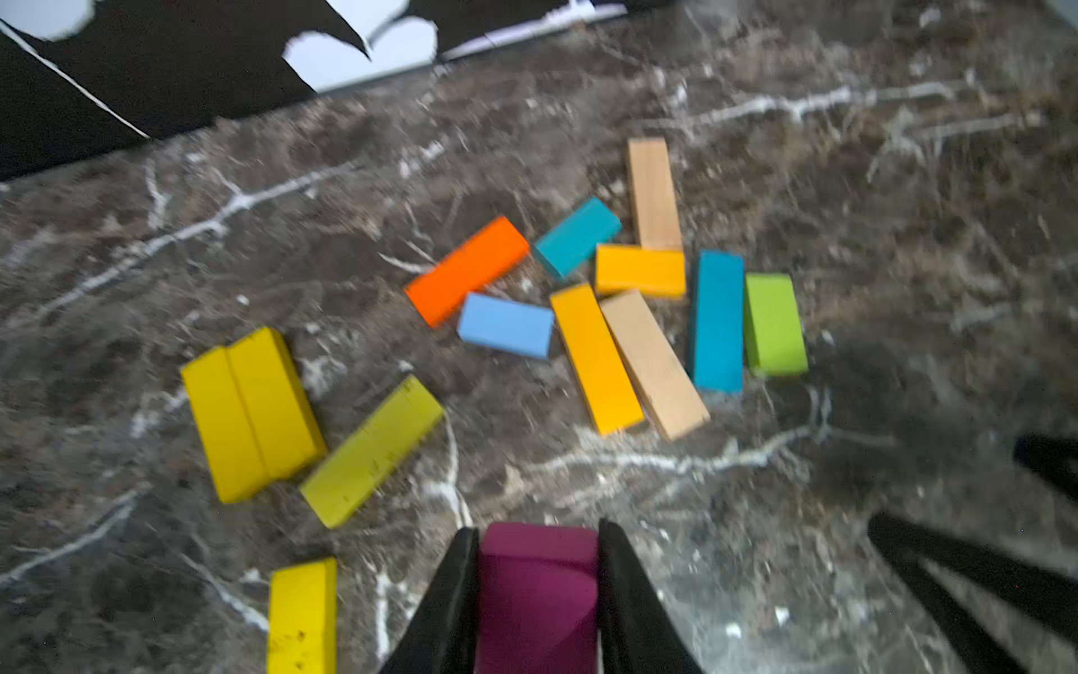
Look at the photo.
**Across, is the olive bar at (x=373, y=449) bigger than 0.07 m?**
No.

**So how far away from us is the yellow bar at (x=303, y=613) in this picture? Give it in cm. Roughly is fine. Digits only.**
20

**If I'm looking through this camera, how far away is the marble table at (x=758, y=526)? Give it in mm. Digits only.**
222

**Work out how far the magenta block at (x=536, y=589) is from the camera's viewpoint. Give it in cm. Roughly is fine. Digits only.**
8

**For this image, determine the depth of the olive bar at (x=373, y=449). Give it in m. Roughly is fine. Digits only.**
0.23

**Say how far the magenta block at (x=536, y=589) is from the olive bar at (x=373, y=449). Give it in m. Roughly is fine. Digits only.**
0.18

